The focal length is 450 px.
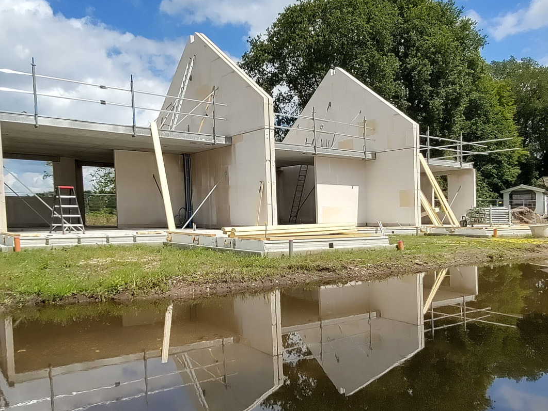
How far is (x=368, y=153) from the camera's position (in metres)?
18.9

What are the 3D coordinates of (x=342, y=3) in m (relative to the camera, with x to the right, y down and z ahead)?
(4.05, -11.87, 27.07)

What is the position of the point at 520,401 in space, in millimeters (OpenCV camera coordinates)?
(1827, 1453, 3286)

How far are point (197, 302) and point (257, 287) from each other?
1255 mm

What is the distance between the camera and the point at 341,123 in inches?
724

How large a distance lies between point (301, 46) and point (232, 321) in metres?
24.4

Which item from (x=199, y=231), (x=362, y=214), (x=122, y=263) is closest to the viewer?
(x=122, y=263)

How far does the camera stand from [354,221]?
19035mm

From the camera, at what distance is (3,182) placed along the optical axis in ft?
39.7

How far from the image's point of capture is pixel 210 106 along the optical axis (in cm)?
1729

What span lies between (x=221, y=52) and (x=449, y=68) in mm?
15691

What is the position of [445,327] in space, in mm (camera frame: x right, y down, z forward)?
(1994, 1416, 5181)

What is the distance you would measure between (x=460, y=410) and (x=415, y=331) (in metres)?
1.95

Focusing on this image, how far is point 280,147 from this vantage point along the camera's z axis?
54.2ft

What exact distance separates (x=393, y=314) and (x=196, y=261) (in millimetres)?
4359

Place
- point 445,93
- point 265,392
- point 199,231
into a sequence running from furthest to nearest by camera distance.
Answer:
point 445,93
point 199,231
point 265,392

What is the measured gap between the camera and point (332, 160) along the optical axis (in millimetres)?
18500

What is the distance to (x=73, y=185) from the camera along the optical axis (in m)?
19.2

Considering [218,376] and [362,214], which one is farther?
[362,214]

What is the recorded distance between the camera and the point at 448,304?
633cm

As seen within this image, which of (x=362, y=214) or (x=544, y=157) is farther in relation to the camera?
(x=544, y=157)

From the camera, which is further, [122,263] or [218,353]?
[122,263]

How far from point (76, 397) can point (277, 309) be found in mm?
3133
